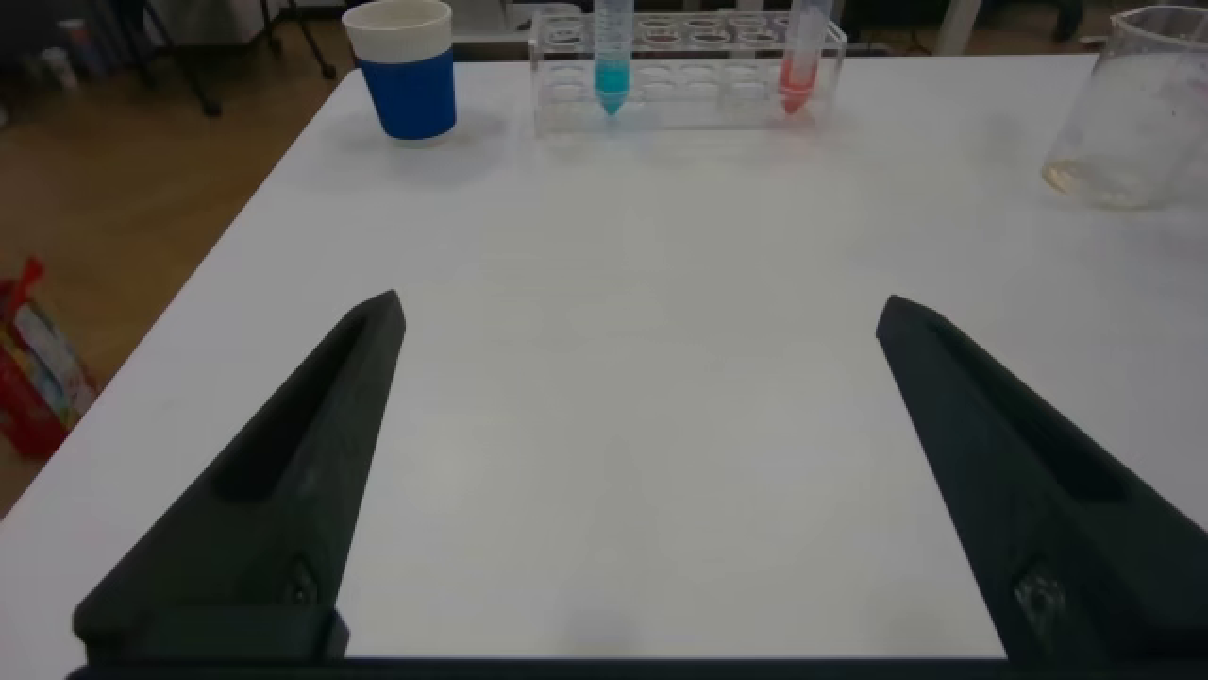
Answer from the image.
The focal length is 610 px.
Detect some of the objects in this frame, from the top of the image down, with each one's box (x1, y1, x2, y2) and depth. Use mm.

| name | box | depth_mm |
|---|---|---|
| blue and white cup | [342, 0, 457, 145] | 422 |
| tube with blue liquid | [595, 0, 634, 115] | 474 |
| tube with red liquid | [780, 0, 832, 115] | 447 |
| clear glass beaker | [1042, 6, 1208, 208] | 369 |
| clear plastic tube rack | [530, 11, 847, 134] | 573 |
| red plastic bag | [0, 259, 96, 459] | 1045 |

